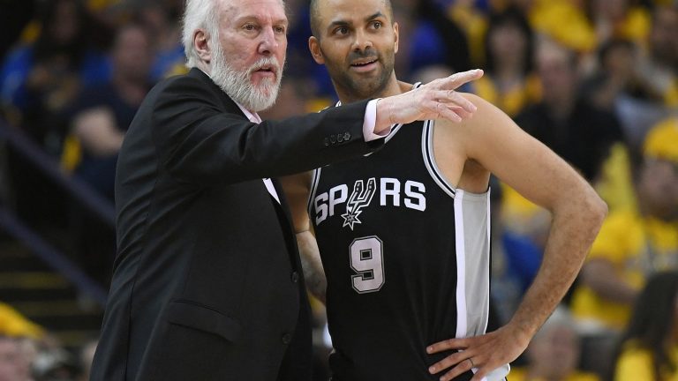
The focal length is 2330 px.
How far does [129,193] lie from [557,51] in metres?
12.3

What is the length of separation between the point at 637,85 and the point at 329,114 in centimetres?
1387

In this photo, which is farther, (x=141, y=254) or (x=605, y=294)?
(x=605, y=294)

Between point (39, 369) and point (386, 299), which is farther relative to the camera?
point (39, 369)

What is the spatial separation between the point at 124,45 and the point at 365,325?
1015cm

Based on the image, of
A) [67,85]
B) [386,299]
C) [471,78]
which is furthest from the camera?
[67,85]

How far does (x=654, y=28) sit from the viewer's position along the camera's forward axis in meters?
21.0

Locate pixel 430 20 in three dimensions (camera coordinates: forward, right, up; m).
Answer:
(20.34, 0.80, 1.49)

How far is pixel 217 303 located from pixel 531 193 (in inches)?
56.0

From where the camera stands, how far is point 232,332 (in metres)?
7.39

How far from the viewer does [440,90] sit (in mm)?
6832

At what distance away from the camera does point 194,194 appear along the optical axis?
752 centimetres

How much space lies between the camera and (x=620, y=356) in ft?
42.9

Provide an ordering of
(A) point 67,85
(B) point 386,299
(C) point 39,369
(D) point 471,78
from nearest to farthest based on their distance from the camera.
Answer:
(D) point 471,78
(B) point 386,299
(C) point 39,369
(A) point 67,85

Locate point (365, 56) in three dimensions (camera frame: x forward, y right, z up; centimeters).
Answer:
(848, 10, 49)

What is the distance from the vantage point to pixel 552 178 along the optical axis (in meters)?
8.12

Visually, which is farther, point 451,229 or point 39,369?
point 39,369

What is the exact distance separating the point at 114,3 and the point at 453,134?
44.7 ft

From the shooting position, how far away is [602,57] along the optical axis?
66.9 ft

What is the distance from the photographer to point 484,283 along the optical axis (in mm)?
8430

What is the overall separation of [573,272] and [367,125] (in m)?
1.60

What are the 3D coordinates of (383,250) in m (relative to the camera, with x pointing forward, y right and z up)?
(8.20, 0.16, -0.21)

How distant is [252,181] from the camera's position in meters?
7.75
